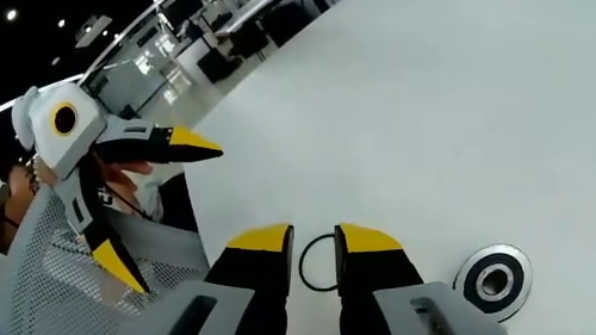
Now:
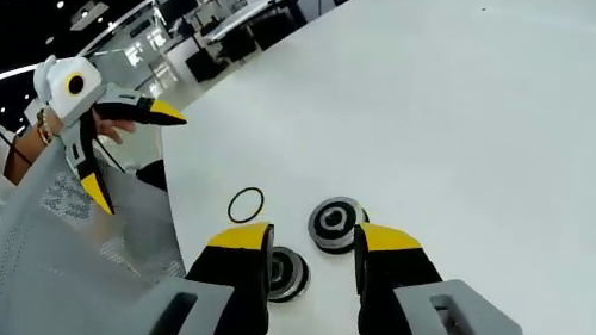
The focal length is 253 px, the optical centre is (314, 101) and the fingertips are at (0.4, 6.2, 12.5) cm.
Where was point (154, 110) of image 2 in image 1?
[174, 142]
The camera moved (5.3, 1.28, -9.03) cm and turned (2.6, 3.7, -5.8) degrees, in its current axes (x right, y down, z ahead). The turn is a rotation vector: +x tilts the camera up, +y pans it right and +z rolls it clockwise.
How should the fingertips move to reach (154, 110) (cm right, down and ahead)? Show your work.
Same point in image 1: (174, 142)
Lens distortion: too large to triangulate
Depth: about 24.7 cm
Right of the camera: about -18.4 cm
Down from the camera: about 1.0 cm
Offset = (right, down, depth) - fingertips = (-18.4, 1.0, 24.7) - (0.4, 6.2, 12.5) = (-18.8, -5.2, 12.2) cm
Would closing now pinch that exact spot? no
